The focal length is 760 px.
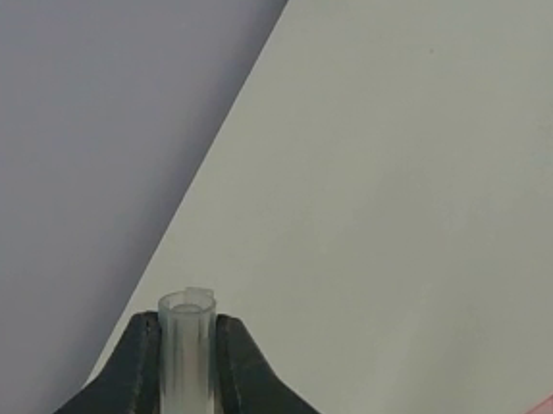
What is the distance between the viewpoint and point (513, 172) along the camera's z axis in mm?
526

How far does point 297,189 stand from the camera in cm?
68.7

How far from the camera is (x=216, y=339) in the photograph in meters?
0.128

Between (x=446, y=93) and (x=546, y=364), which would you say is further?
(x=446, y=93)

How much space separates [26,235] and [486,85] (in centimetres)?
45.2

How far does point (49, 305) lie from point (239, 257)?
21.9 centimetres

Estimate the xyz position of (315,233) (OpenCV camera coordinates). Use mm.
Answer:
(31, 23, 635)

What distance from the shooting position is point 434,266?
52.8 centimetres

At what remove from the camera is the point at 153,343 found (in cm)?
12.2

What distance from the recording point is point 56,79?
2.476ft

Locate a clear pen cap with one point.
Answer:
[185,366]

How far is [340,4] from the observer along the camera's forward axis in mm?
815

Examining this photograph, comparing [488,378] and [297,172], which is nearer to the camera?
[488,378]

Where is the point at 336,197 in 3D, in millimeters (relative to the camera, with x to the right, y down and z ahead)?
(48, -8, 643)

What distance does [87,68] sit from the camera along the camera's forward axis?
77.5 centimetres

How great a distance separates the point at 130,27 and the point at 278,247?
1.026 feet

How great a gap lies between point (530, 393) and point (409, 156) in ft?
0.760

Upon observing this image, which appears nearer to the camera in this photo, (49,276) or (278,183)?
(278,183)
